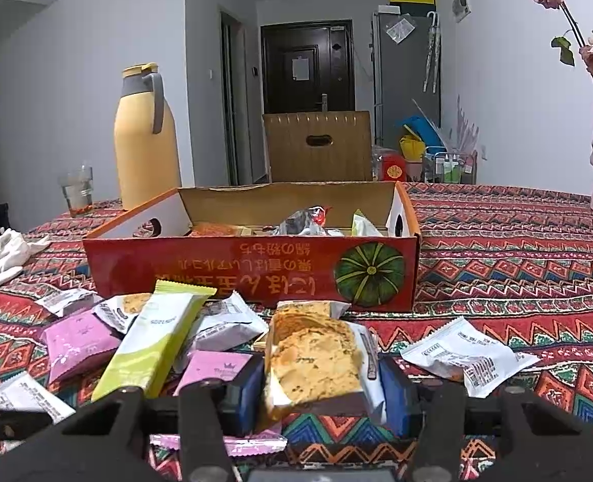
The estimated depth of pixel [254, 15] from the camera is 4.292 m.
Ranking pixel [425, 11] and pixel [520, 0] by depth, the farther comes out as pixel [425, 11].
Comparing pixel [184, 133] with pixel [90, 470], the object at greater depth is pixel [184, 133].
